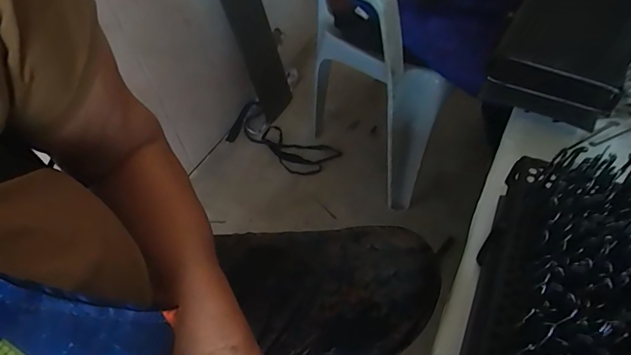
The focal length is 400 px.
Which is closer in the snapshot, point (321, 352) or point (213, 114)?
point (321, 352)

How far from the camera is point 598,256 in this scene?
0.304m

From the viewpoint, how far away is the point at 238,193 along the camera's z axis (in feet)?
3.824

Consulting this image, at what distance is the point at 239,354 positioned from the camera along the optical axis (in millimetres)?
253

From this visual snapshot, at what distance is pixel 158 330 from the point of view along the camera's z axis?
21.7 cm

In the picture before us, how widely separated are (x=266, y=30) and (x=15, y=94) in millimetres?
1187

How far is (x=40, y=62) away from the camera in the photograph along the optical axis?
19.4cm

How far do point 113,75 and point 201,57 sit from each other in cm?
93.2

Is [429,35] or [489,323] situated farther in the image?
[429,35]

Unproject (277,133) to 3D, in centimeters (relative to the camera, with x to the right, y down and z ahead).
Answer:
(-12.4, -14.3, 130.8)

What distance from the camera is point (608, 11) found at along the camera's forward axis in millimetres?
489

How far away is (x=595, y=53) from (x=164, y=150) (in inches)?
20.55

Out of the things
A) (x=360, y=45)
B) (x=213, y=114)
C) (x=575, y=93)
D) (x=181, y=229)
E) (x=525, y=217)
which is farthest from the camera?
(x=213, y=114)

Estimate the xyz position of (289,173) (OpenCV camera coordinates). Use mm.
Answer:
(-79, -11, 1221)

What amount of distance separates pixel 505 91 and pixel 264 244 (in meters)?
0.375

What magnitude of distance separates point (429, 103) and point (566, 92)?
13.69 inches

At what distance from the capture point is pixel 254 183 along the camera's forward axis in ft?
3.907

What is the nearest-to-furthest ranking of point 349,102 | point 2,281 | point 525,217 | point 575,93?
1. point 2,281
2. point 525,217
3. point 575,93
4. point 349,102

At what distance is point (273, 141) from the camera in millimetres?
1291

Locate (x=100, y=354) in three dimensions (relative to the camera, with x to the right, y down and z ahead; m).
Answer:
(-0.100, 0.082, 0.187)

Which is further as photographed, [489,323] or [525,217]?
[525,217]

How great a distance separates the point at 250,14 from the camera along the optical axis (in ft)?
4.101

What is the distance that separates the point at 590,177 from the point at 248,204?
90.4 centimetres
